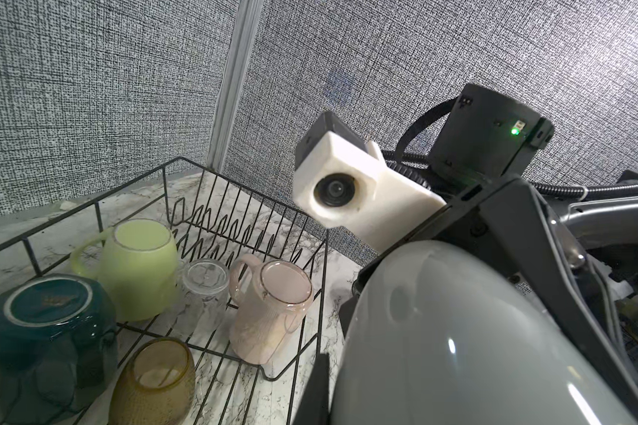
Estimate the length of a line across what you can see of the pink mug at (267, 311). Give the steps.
Actual size ~ 14.0 cm
Edges: (259, 364), (276, 259)
Size in the image = sqrt((276 - 259)**2 + (364 - 259)**2) = 106 px
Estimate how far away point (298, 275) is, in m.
0.343
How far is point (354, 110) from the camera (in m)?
0.639
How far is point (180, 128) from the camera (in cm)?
62.7
